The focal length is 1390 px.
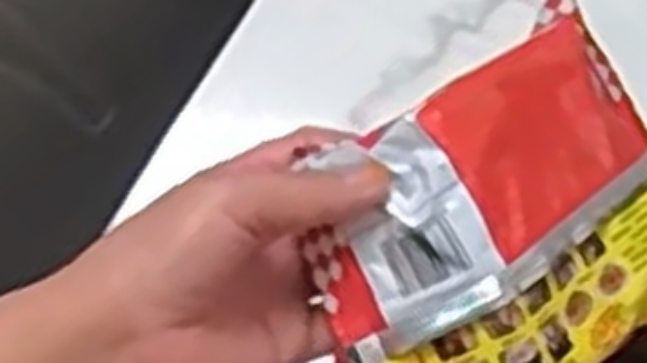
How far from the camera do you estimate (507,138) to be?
0.48 metres

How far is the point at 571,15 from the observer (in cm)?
53.1

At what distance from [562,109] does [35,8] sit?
0.34 meters

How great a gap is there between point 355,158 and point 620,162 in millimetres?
111

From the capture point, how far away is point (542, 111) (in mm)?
496

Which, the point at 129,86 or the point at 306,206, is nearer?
the point at 306,206

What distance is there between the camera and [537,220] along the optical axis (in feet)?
1.58

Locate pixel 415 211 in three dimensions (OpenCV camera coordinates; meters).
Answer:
(0.031, 0.010, 0.465)

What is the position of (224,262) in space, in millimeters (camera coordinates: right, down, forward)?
(-31, 26, 438)

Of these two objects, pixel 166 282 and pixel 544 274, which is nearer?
pixel 166 282

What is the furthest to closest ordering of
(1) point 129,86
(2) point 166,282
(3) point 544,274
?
(1) point 129,86 → (3) point 544,274 → (2) point 166,282

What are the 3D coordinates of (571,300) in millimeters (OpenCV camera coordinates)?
(87, 42, 487)

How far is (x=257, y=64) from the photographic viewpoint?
0.71 metres

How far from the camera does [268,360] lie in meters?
0.47

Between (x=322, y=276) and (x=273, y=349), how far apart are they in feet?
0.10

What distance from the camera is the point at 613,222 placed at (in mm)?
508

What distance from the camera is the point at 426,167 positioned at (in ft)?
1.53

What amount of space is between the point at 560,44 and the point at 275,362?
0.16 metres

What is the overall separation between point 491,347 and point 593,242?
0.203ft

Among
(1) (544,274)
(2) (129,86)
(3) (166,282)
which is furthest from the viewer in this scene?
(2) (129,86)

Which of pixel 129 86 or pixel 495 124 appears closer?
pixel 495 124

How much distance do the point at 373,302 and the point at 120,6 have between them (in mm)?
375

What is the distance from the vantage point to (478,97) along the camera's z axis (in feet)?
1.57
